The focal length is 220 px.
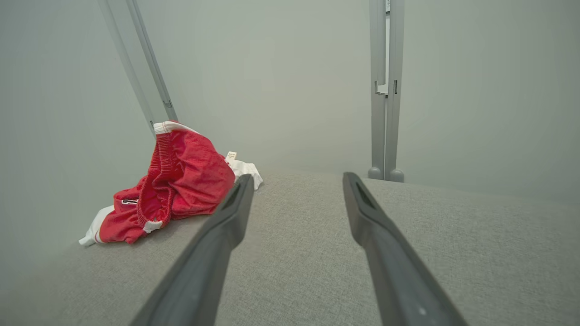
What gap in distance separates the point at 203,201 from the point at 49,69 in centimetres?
71.5

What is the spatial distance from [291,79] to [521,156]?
2.124 feet

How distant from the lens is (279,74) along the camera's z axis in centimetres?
75.3

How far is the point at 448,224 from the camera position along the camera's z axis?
0.28 meters

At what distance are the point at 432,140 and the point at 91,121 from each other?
1.06m

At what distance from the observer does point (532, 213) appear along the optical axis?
0.28 m

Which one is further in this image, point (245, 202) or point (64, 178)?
point (64, 178)

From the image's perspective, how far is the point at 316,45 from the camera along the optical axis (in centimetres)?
65.0

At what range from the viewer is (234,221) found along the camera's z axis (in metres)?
0.09

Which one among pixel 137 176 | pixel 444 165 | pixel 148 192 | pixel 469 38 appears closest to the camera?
pixel 148 192

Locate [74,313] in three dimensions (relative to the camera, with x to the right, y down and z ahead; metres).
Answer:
(-0.269, 0.189, 0.264)

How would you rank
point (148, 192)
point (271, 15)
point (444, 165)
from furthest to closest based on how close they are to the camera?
point (271, 15)
point (444, 165)
point (148, 192)

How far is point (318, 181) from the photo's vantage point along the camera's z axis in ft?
1.47

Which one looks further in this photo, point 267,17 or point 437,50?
point 267,17

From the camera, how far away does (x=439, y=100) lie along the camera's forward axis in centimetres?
55.1

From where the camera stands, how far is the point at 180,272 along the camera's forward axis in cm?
6.2

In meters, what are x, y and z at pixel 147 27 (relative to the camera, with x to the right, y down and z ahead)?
(-0.651, -0.620, 0.994)

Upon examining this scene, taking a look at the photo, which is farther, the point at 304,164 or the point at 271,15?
the point at 304,164

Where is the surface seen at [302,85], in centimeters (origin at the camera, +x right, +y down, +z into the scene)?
(4.3, -25.0, 72.8)

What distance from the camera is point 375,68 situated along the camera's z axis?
59.8 cm

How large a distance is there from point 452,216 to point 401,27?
1.525ft

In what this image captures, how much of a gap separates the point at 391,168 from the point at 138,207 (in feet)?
2.15

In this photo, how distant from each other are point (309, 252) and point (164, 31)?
111.0 centimetres
